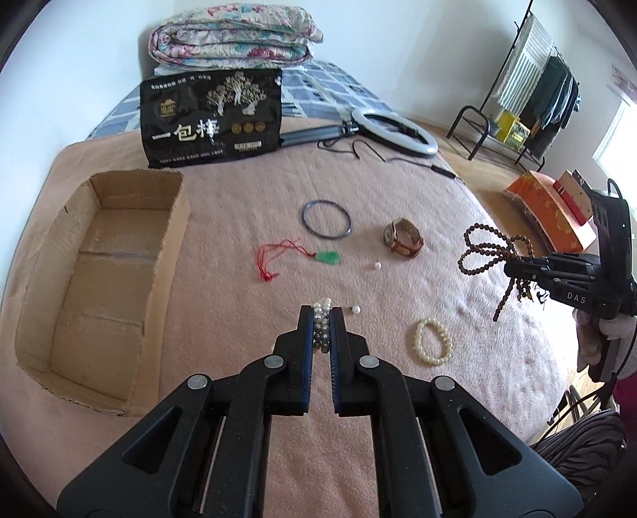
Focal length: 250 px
**How much distance separates the camera from the watch?**
The watch is at a depth of 35cm.

**I'd like to know the width of the watch.**
The physical width of the watch comes out to 6cm.

**What's the distance between the black packaged bag seen at (211, 119) and the watch seen at (403, 237)?**
The distance from the black packaged bag to the watch is 35cm.

